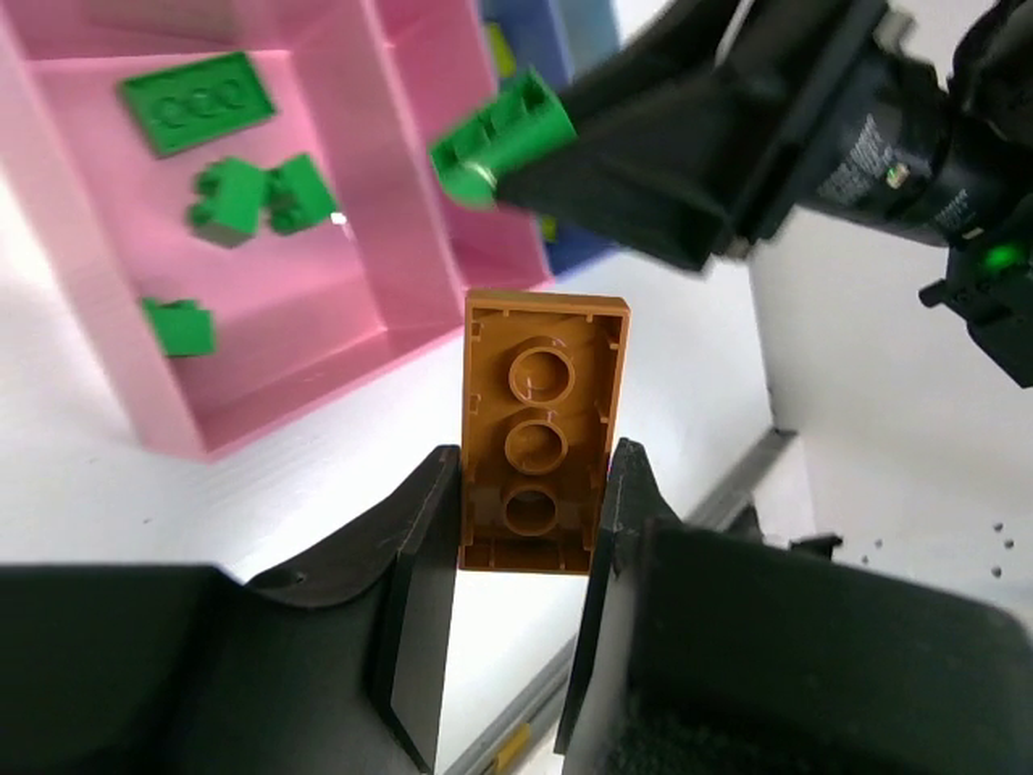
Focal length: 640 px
hey which is further back, the green lego at pixel (184, 105) or the orange lego at pixel (543, 364) Farther: the green lego
Work out how far the green brick at pixel (184, 326) is from the camera's viewpoint. A rough figure will do. Roughly 10 inches from the viewpoint.
Before the grasp: does the orange lego at pixel (543, 364) fit within a 2 inches grip aperture? Yes.
